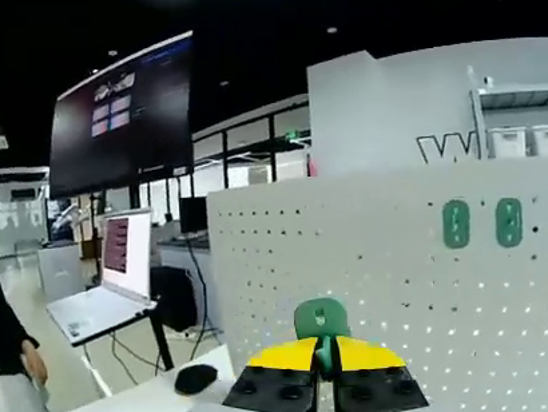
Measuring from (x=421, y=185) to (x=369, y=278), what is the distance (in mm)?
113

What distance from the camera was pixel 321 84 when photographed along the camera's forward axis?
2.912 m

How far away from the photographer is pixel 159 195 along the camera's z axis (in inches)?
230.01

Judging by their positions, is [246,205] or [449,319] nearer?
[449,319]

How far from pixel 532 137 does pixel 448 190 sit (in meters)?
2.080

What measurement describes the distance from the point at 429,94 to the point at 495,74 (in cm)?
71.4

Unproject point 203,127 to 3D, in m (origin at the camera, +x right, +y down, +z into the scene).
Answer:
(-1.375, -1.476, 5.180)

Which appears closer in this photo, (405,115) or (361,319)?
(361,319)

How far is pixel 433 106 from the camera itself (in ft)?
7.382

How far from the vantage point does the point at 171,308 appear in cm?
240.2

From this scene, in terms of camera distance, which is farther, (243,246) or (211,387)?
(211,387)

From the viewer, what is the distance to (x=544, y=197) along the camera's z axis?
0.520ft

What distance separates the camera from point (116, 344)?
2093 mm

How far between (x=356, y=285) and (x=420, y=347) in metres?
0.101

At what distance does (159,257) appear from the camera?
2986mm

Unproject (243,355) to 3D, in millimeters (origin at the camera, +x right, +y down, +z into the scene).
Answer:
(-61, 257, 444)

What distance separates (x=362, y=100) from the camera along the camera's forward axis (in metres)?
2.656
